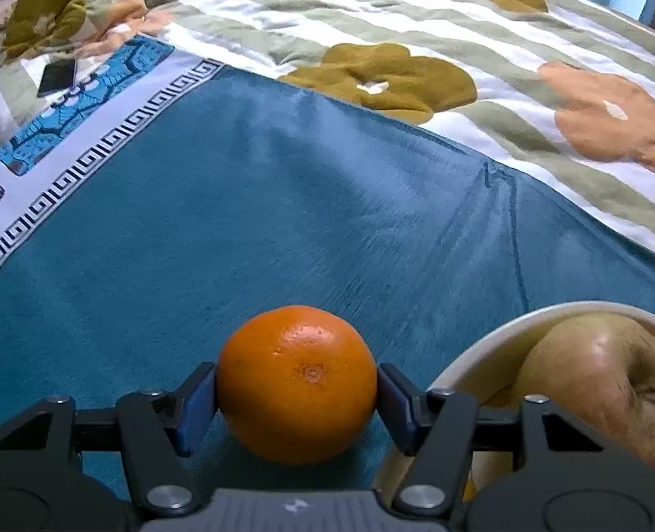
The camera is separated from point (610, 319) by 13.6 cm.
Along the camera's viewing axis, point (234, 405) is 12.0 cm out.
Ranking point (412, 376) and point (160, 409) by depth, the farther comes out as point (412, 376).
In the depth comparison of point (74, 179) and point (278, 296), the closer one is point (278, 296).
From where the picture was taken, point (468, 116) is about 56.8 cm away.
